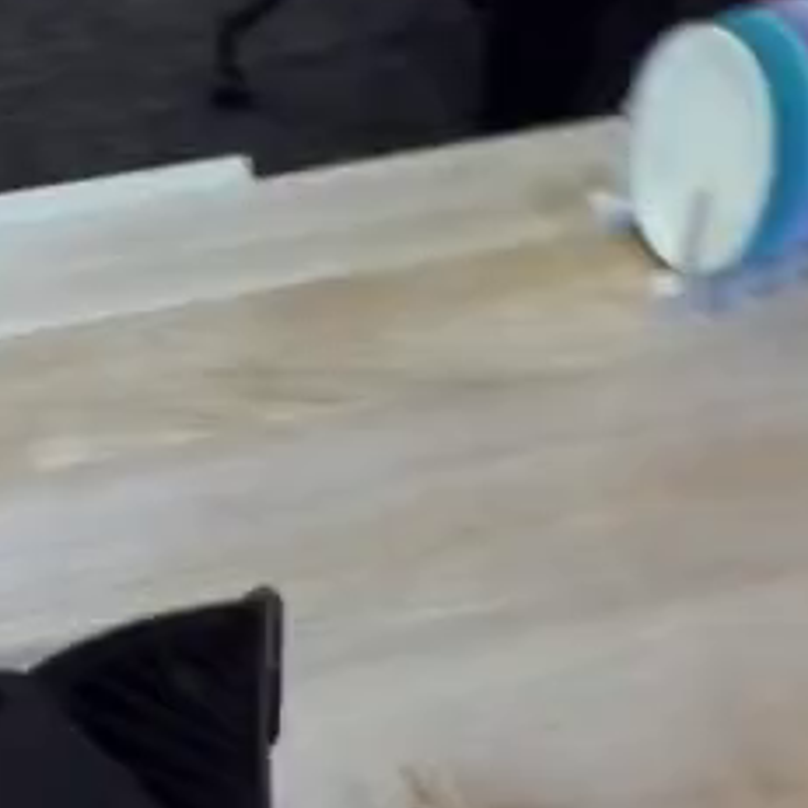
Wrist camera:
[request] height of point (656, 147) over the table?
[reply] about 0.030 m
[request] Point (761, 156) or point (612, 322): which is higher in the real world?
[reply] point (761, 156)
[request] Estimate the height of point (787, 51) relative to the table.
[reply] about 0.104 m
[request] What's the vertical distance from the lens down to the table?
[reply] about 0.466 m
